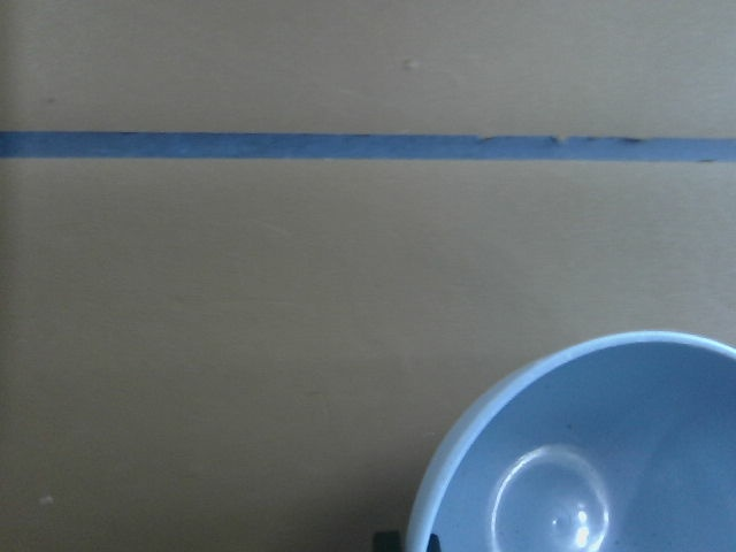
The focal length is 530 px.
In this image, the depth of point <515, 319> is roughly 216 mm.
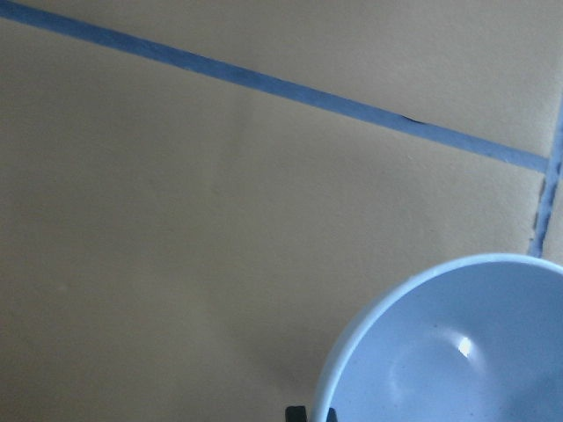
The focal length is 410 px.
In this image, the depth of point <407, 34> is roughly 232 mm.
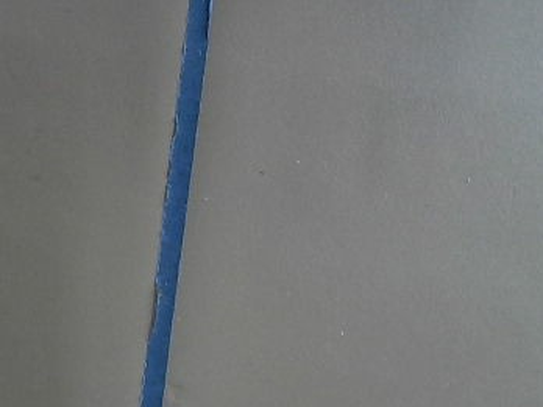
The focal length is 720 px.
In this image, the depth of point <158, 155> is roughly 305 mm.
